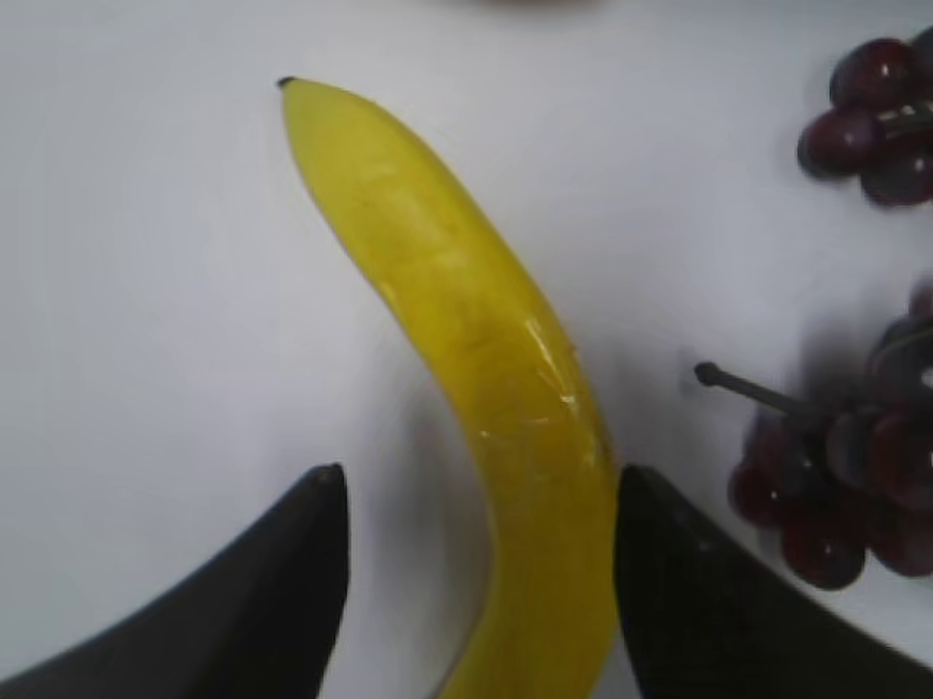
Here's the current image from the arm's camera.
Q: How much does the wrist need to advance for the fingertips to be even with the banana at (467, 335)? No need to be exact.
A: 1 in.
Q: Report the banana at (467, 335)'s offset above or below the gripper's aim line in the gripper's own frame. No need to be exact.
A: 1 in up.
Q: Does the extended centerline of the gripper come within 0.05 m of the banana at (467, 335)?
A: Yes.
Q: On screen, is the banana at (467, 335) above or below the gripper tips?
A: Above.
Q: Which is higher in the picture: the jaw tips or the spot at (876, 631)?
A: The jaw tips.
